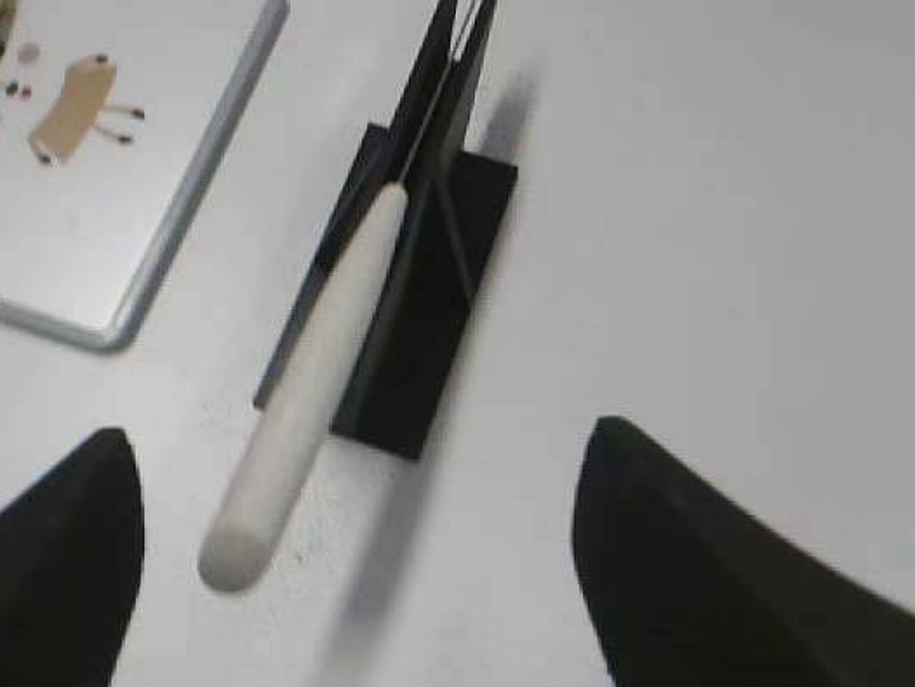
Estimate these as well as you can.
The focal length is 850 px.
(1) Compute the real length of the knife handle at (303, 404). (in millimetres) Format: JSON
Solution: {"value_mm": 130}
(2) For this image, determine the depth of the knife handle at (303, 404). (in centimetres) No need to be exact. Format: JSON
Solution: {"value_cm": 24}
